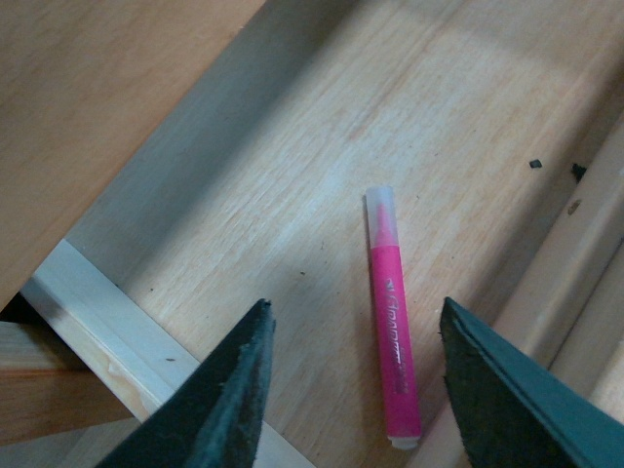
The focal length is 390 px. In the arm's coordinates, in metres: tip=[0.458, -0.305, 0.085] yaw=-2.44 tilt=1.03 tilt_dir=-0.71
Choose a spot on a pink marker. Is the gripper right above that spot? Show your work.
Pink marker: pixel (392, 341)
Going straight down, the gripper lands at: (379, 379)
Gap right in the picture ≈ 0.008 m
Gap up in the picture ≈ 0.017 m
Picture right, in the arm's axes = (cos(yaw), sin(yaw)) = (cos(-2.44), sin(-2.44)) = (-0.764, -0.645)
Picture up, in the arm's axes = (-sin(yaw), cos(yaw)) = (0.645, -0.764)
Move = gap right · picture right + gap up · picture up = 0.008 · (-0.764, -0.645) + 0.017 · (0.645, -0.764) = (0.005, -0.018) m
Goal = tip + move = (0.458, -0.305) + (0.005, -0.018) = (0.463, -0.323) m
Length of the move = √(0.005² + (-0.018)²) = 0.019 m
Lined up (within 0.02 m)? 0.019 < 0.02, so yes
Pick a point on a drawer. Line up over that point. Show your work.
Drawer: pixel (293, 195)
Going straight down, the gripper lands at: (379, 379)
Gap right in the picture ≈ -0.045 m
Gap up in the picture ≈ 0.110 m
Picture right, in the arm's axes = (cos(yaw), sin(yaw)) = (cos(-2.44), sin(-2.44)) = (-0.764, -0.645)
Picture up, in the arm's axes = (-sin(yaw), cos(yaw)) = (0.645, -0.764)
Move = gap right · picture right + gap up · picture up = -0.045 · (-0.764, -0.645) + 0.110 · (0.645, -0.764) = (0.105, -0.055) m
Goal = tip + move = (0.458, -0.305) + (0.105, -0.055) = (0.563, -0.360) m
Length of the move = √(0.105² + (-0.055)²) = 0.119 m
Already lined up (within 0.02 m)? 0.119 ≥ 0.02, so no
